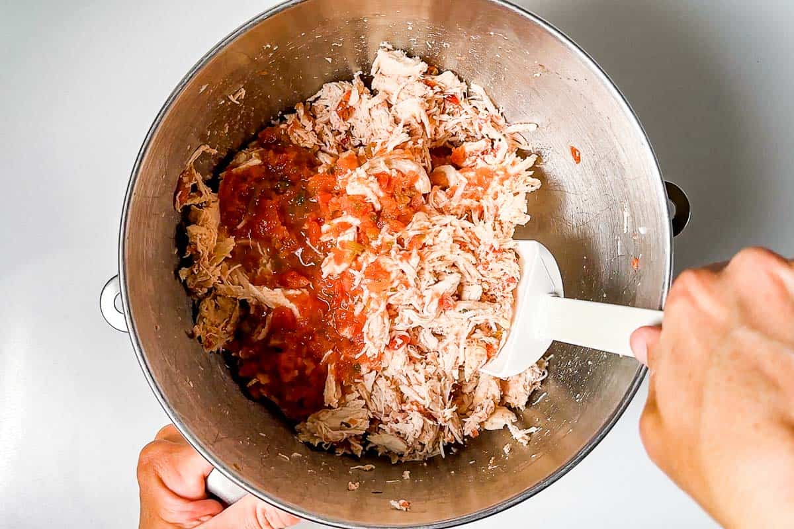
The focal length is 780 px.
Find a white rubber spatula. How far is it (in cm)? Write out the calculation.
Pixel: (559, 317)
Opposite edges: (515, 313), (660, 323)
Size in pixels = √((660 − 515)² + (323 − 313)²) = 145 px
True size ≈ 5.9 cm
Depth = focal length × true size ÷ size in pixels = 780 × 5.9 ÷ 145 = 31.7 cm
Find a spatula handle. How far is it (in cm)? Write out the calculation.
Pixel: (593, 323)
Opposite edges: (537, 317), (660, 325)
Size in pixels = √((660 − 537)² + (325 − 317)²) = 123 px
True size ≈ 4.2 cm
Depth = focal length × true size ÷ size in pixels = 780 × 4.2 ÷ 123 = 26.6 cm
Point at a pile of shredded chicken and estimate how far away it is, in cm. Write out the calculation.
Pixel: (388, 263)
Opposite edges: (382, 453), (388, 47)
Size in pixels = √((388 − 382)² + (453 − 47)²) = 406 px
True size ≈ 17.4 cm
Depth = focal length × true size ÷ size in pixels = 780 × 17.4 ÷ 406 = 33.4 cm
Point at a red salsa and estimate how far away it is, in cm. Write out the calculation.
Pixel: (294, 262)
Opposite edges: (294, 418), (306, 150)
Size in pixels = √((306 − 294)² + (418 − 150)²) = 268 px
True size ≈ 11.6 cm
Depth = focal length × true size ÷ size in pixels = 780 × 11.6 ÷ 268 = 33.8 cm
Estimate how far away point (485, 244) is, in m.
0.335
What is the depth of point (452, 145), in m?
0.355
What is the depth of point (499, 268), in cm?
32.7
